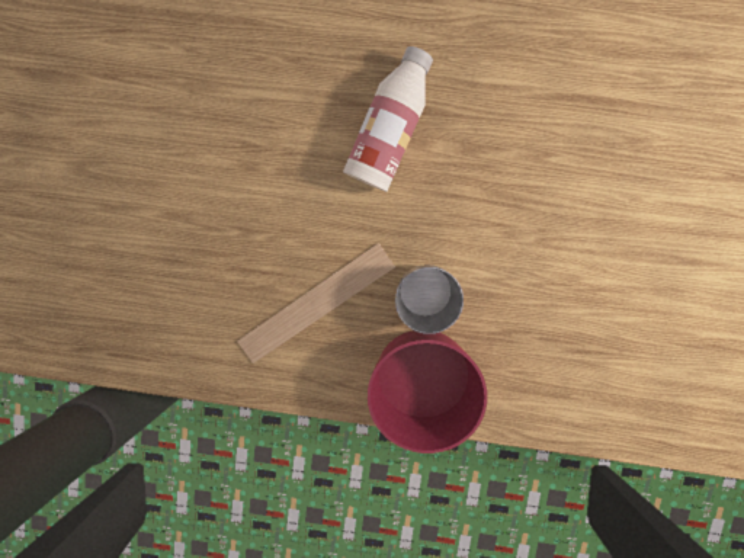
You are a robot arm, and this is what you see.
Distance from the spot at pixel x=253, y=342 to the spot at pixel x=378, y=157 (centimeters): 26.7
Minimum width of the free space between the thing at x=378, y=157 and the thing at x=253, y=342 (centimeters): 6.0
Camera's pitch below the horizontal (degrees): 81
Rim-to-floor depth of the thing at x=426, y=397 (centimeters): 6.2
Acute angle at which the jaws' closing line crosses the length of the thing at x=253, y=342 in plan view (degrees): 35
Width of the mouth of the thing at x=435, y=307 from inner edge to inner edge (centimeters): 6.8
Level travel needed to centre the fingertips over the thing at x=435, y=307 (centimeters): 4.6
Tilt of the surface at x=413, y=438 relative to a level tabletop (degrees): 84
